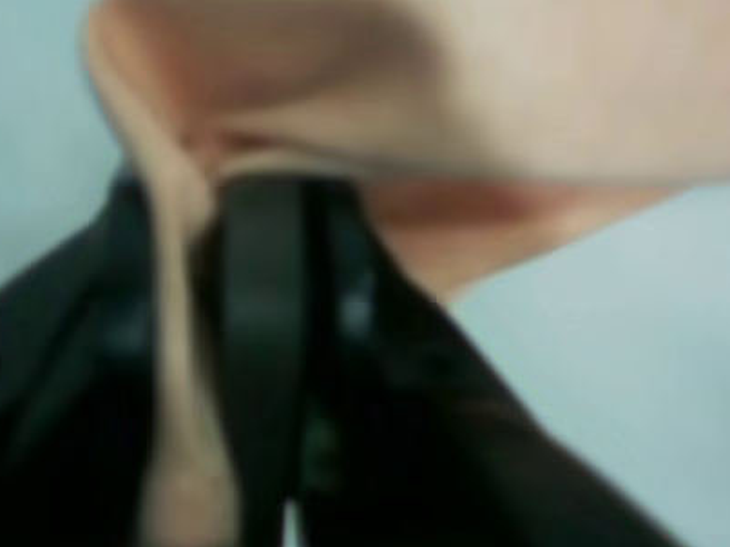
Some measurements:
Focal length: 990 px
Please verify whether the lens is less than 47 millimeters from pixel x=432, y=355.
nope
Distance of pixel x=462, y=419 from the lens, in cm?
That's 8.0 centimeters.
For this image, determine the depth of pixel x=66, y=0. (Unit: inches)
Roughly 20.4 inches from the viewpoint.
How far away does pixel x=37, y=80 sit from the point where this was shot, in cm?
Approximately 52.6 centimeters.
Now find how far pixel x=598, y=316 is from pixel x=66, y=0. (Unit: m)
0.350 meters
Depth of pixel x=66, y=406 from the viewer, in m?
0.082 meters, roughly.
